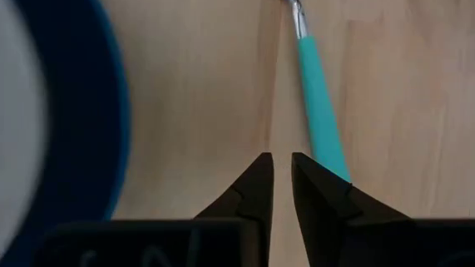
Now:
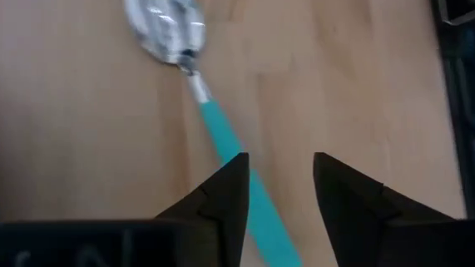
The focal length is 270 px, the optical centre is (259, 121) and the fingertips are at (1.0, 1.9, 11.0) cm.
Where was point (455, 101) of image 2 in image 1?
out of view
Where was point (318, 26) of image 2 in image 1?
out of view
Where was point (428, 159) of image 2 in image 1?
[474, 135]
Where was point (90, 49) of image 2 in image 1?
out of view
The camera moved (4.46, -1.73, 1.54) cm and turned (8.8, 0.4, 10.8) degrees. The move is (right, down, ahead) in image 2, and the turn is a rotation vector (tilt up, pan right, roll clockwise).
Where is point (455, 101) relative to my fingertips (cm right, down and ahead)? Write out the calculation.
Match in image 1: out of view, so can't triangulate
Depth by eye ~ 19.3 cm
Right of the camera ~ 14.2 cm
Down from the camera ~ -1.5 cm
Offset = (right, down, depth) - fingertips = (14.2, -1.5, 19.3) - (1.0, 1.9, 11.0) = (13.2, -3.4, 8.3) cm
Between the fingers? no
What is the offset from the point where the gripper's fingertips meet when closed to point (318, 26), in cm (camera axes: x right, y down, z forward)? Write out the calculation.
Match in image 1: out of view, so can't triangulate
Depth by eye ~ 17.0 cm
Right of the camera = (x - centre x) * depth / focal length = (318 - 259) * 17.0 / 270 = 3.7 cm
Down from the camera = (y - centre y) * depth / focal length = (26 - 121) * 17.0 / 270 = -6.0 cm
Offset = (right, down, depth) - fingertips = (3.7, -6.0, 17.0) - (1.0, 1.9, 11.0) = (2.7, -7.9, 6.0) cm
Between the fingers? no
